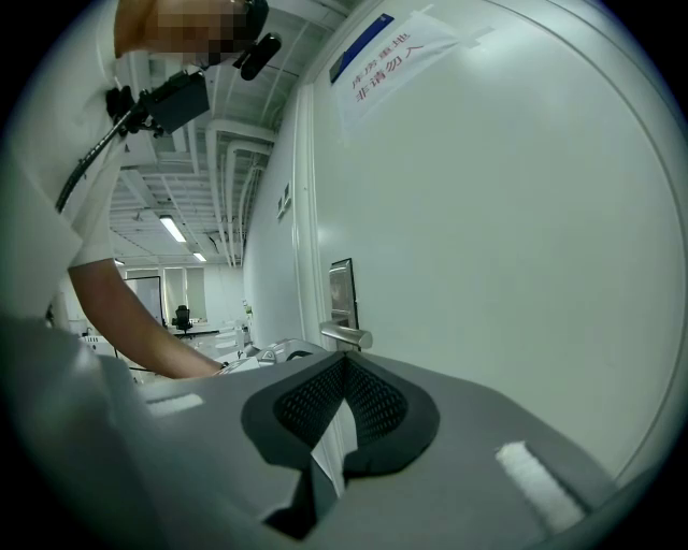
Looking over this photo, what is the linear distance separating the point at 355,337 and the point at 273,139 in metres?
1.44

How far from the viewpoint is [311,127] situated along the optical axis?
0.45 metres

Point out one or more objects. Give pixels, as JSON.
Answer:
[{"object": "printed notice", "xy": [393, 53]}]

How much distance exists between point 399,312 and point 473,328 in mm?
100

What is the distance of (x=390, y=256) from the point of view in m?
0.23

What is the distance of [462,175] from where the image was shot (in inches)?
5.43

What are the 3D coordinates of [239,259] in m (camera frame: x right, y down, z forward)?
(-3.096, -0.377, 4.234)

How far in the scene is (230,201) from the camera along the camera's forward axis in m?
1.62

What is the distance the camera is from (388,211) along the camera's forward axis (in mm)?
229

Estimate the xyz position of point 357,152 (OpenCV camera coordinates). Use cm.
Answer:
(2.3, -23.6, 27.5)

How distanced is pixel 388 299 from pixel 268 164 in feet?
4.90

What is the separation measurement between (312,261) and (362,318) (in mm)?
216

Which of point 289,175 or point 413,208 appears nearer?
point 413,208

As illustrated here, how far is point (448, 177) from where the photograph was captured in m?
0.15

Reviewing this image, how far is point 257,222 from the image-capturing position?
4.847 feet

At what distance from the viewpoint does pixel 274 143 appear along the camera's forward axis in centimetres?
100.0

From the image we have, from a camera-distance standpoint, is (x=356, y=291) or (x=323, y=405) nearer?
(x=323, y=405)

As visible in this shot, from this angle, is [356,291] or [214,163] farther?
[214,163]
